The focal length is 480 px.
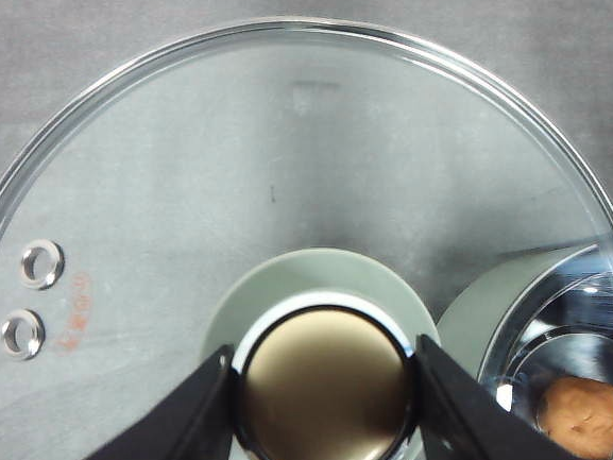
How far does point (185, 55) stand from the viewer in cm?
17.5

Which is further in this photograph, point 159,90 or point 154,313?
point 159,90

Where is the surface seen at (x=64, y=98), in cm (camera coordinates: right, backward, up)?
(-21.6, -44.8, 11.8)

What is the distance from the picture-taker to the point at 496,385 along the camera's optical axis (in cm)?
26.3

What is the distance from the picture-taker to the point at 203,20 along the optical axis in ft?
1.529

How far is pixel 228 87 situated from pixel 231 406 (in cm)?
38.6

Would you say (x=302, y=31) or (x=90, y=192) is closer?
(x=302, y=31)

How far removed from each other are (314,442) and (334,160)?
1.151 feet

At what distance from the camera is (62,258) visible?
417 mm

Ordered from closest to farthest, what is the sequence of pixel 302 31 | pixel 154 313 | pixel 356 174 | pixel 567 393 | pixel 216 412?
1. pixel 216 412
2. pixel 302 31
3. pixel 567 393
4. pixel 154 313
5. pixel 356 174

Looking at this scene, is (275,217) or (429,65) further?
(275,217)

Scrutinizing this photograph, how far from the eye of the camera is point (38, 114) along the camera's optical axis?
1.459 ft

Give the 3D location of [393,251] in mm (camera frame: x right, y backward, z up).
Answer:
(76, -419, -19)

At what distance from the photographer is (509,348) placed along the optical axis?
10.52 inches

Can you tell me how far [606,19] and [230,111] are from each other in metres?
0.379

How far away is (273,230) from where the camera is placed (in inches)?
16.65

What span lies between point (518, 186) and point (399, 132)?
0.119m

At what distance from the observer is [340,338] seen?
0.106 m

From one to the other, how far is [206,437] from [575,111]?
46.8 cm

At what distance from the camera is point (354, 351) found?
0.347 ft

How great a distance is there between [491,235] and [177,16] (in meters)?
0.354

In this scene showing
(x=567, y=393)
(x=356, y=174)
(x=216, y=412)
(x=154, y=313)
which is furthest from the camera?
(x=356, y=174)

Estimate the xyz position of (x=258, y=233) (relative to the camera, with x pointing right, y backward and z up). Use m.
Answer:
(-0.042, -0.423, -0.003)
